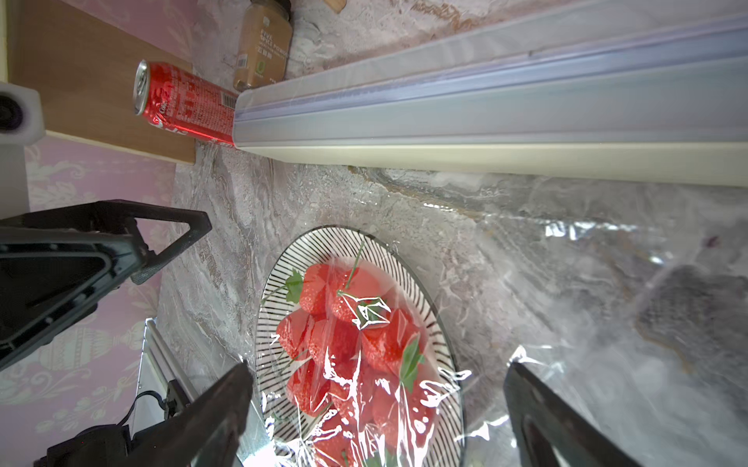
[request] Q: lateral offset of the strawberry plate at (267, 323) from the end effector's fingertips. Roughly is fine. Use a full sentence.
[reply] The TCP must translate sideways to align with the strawberry plate at (267, 323), by 0.11 m left.
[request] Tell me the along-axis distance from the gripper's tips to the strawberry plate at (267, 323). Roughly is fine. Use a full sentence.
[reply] Only counting the approach direction, the strawberry plate at (267, 323) is forward of the fingertip plane by 0.13 m.
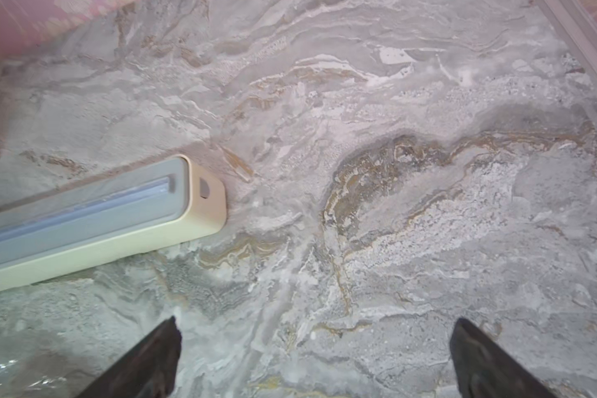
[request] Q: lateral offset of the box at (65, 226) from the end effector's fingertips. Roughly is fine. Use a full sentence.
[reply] The TCP must translate sideways to align with the box at (65, 226), by 0.21 m left.
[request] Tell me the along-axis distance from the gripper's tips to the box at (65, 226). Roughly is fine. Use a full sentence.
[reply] Only counting the approach direction, the box at (65, 226) is forward of the fingertip plane by 0.12 m.
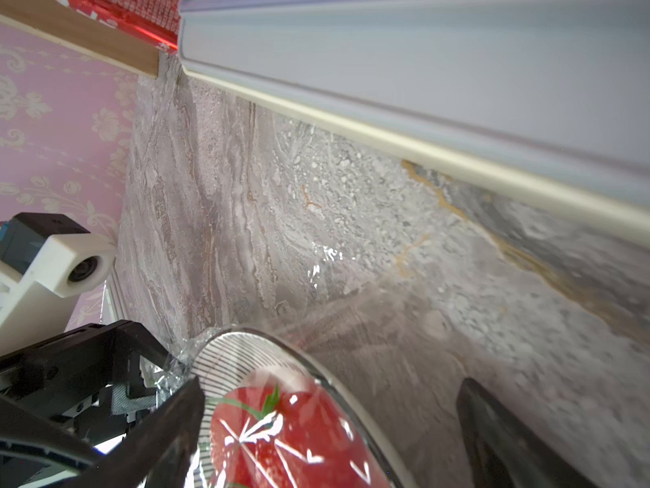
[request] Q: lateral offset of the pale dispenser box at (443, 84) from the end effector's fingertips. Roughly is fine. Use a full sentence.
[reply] The TCP must translate sideways to align with the pale dispenser box at (443, 84), by 0.02 m right.
